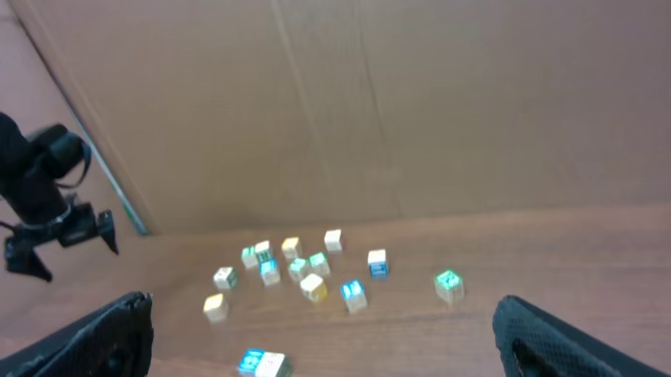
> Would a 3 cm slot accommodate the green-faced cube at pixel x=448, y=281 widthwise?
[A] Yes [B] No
[B]
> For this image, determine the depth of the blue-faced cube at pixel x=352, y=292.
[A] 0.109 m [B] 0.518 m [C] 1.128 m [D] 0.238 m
[B]
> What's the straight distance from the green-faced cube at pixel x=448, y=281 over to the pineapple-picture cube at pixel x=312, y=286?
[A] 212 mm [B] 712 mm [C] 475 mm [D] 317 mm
[A]
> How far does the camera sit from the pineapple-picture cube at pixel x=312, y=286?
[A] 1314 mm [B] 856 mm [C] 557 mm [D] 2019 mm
[C]
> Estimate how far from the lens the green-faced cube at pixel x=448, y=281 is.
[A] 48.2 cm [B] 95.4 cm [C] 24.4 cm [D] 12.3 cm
[A]
